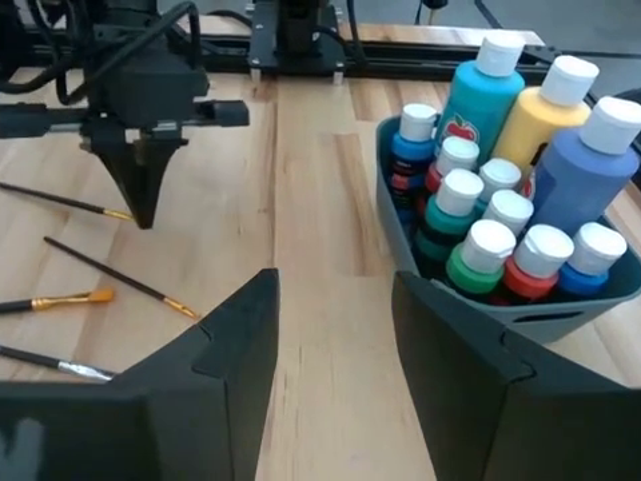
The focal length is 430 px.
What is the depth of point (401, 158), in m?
0.36
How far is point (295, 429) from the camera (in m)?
0.28
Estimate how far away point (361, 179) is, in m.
0.44
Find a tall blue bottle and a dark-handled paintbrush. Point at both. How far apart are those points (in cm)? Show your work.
Tall blue bottle: at (488, 84), depth ≈ 30.3 cm
Dark-handled paintbrush: at (87, 372), depth ≈ 29.2 cm
Gap in the image plane ≈ 34.1 cm
Depth gap = 30.3 − 29.2 = 1.1 cm
Total distance = √(gap in the image plane² + depth gap²) = √(34.1² + 1.1²) = 34.1 cm
